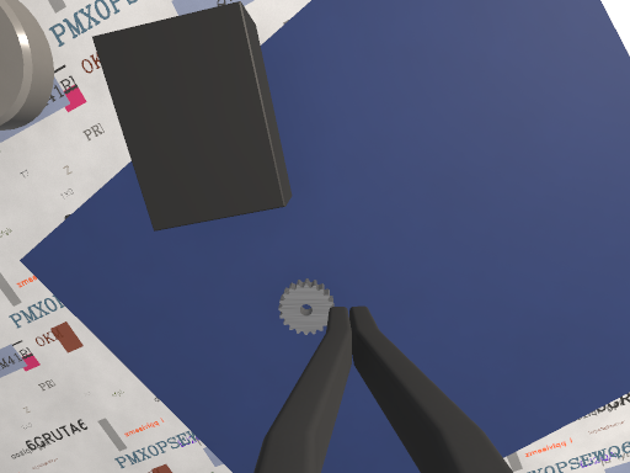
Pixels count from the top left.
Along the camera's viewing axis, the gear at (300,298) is 262 mm out.
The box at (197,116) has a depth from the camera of 200 mm.
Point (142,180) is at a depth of 211 mm.
